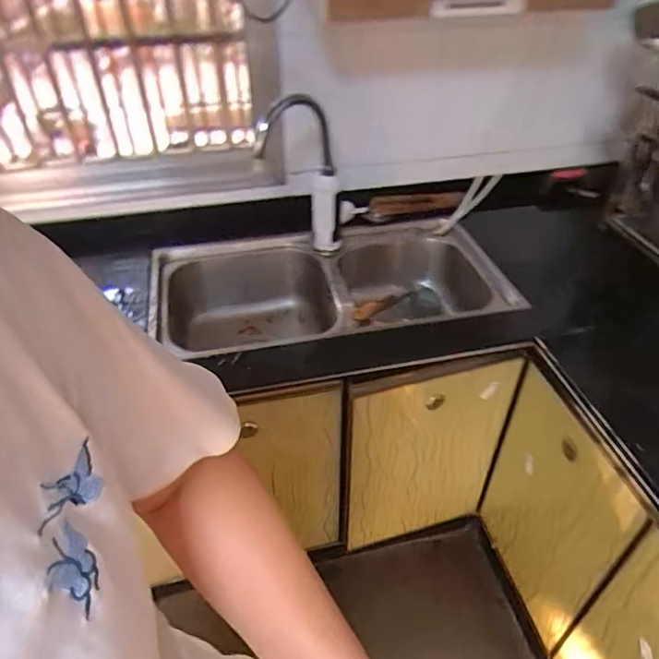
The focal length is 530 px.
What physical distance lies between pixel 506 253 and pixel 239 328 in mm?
691

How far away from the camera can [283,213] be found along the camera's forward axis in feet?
4.34

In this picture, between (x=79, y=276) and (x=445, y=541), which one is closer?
(x=79, y=276)

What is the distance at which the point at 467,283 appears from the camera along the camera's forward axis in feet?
4.25

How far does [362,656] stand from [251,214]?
3.736 feet

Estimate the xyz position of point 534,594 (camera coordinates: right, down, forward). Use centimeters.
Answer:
(47.2, 61.0, 122.0)

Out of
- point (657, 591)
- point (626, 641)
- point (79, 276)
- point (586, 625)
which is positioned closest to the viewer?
point (79, 276)

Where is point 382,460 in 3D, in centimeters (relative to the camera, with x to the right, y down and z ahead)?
(11.6, 28.6, 115.9)

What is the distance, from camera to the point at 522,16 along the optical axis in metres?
1.05

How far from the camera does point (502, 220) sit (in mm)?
1396

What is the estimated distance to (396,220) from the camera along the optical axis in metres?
1.32

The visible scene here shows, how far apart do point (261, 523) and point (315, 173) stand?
954 mm

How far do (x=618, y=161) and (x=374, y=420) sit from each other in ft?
3.29

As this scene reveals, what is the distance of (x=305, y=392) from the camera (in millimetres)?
980

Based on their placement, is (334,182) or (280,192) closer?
(334,182)

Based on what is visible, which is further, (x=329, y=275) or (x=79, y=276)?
(x=329, y=275)

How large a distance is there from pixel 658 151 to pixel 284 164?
789 millimetres

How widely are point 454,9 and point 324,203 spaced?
0.45 meters

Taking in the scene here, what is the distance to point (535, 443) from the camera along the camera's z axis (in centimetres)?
121.7

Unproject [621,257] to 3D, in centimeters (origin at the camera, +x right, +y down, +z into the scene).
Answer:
(69.7, -17.3, 126.6)

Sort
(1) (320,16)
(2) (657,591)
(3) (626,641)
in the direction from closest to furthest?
1. (2) (657,591)
2. (3) (626,641)
3. (1) (320,16)

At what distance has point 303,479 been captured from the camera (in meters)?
1.12

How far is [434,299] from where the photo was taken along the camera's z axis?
1.33 metres
